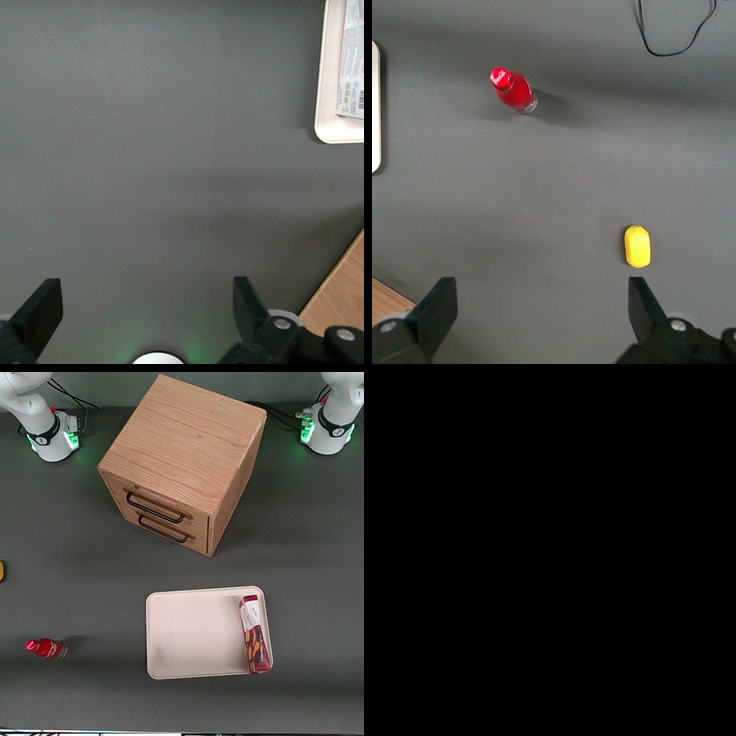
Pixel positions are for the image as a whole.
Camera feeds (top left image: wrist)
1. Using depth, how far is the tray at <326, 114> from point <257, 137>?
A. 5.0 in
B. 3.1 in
A
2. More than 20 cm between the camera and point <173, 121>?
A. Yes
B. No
A
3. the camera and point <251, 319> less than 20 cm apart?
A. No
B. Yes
B
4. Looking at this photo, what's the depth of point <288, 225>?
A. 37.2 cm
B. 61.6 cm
B
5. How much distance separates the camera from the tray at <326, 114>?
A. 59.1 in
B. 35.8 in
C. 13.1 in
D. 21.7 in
D
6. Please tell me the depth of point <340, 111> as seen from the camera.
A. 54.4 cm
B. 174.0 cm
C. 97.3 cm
A
